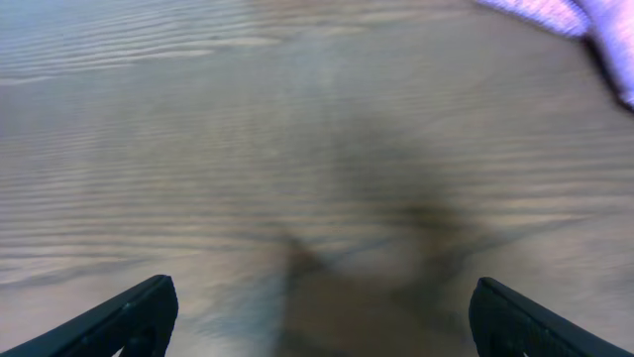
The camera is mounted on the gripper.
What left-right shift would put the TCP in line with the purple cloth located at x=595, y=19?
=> 7.4 in right
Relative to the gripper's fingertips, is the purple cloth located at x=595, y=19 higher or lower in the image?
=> Higher
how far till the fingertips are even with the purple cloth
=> Approximately 6.8 in
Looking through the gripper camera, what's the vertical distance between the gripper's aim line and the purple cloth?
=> 2.9 in up
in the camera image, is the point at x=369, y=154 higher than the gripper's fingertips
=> Yes
